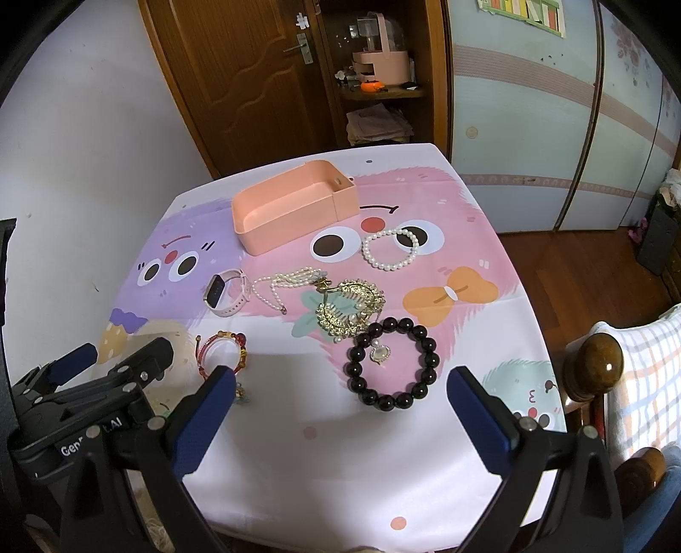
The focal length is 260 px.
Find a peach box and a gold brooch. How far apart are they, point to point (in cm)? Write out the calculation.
Peach box: pixel (310, 187), depth ≈ 43.7 cm
Gold brooch: pixel (370, 298), depth ≈ 27.9 cm
Difference across the image ≈ 21.3 cm
Depth difference = 43.7 - 27.9 = 15.8 cm
Distance = √(difference across the image² + depth difference²) = √(21.3² + 15.8²) = 26.5 cm
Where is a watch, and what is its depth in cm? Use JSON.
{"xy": [230, 306], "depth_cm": 30.5}
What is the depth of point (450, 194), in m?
0.37
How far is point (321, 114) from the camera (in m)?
1.22
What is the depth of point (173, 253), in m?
0.41
